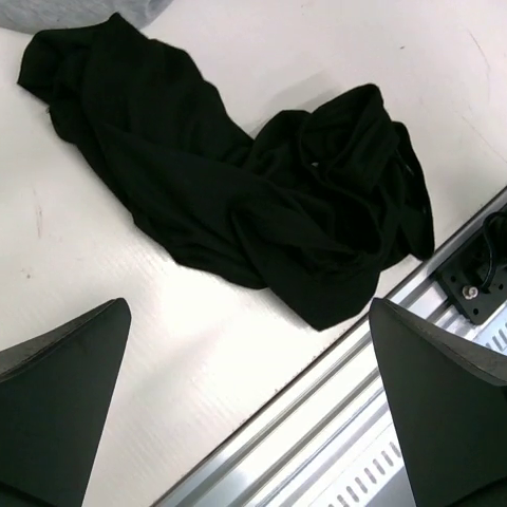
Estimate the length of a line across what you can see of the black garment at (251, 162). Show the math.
Actual span ≈ 36.9 cm
Endpoints: (25, 54), (432, 249)
Span in the image = √((432 − 25)² + (249 − 54)²) = 451 px
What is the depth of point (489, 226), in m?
0.406
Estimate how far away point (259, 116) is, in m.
0.376
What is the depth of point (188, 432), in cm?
33.6
